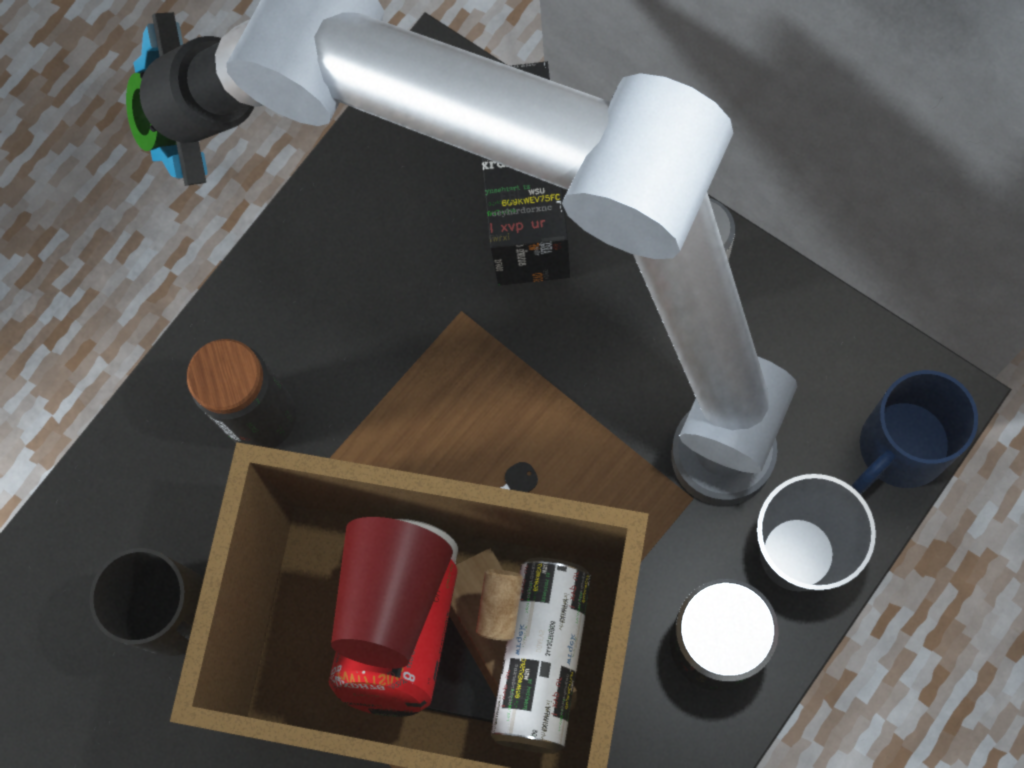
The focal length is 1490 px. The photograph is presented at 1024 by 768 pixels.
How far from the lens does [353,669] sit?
106.1 centimetres

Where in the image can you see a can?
[542, 657]

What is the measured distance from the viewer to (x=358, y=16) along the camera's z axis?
804 mm

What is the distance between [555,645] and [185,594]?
0.934 ft

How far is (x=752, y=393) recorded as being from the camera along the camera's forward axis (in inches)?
39.39

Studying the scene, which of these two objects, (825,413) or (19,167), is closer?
(825,413)

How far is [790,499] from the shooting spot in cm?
115.0

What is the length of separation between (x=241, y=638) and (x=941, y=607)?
3.657ft

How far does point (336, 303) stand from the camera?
1282 millimetres

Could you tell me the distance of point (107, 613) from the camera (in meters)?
1.153

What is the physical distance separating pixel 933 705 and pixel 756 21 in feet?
3.190

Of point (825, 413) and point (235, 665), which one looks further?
point (825, 413)

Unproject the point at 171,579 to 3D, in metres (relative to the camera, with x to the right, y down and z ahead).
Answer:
(-0.279, 0.160, 1.221)

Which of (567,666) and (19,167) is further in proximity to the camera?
(19,167)

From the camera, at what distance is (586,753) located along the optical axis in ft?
3.829

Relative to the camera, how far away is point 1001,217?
1379mm

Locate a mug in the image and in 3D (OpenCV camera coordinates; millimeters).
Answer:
(919, 428), at (333, 36, 1220)

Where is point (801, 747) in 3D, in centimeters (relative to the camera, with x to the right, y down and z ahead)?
(36.9, 46.3, 190.2)

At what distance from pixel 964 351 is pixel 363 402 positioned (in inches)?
30.40
